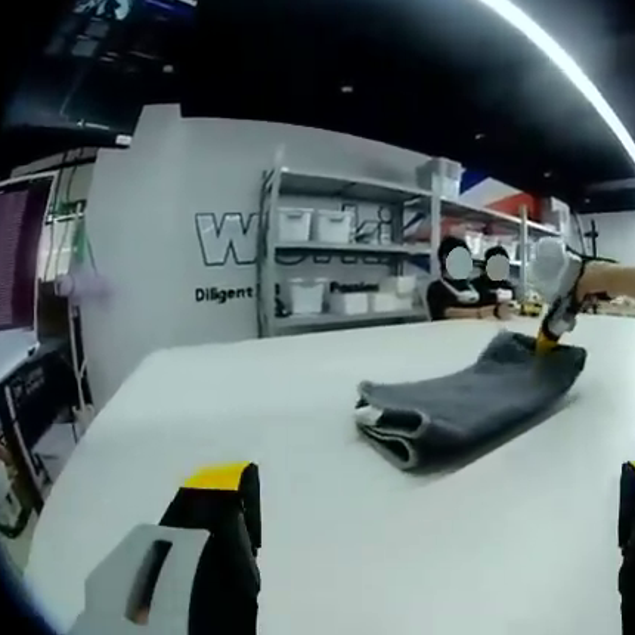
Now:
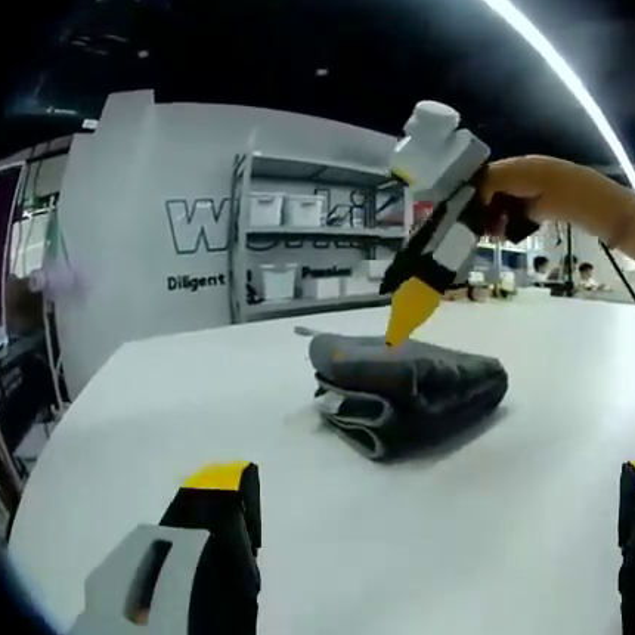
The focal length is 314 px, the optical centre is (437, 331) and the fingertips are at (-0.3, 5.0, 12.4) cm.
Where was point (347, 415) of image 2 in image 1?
[385, 427]
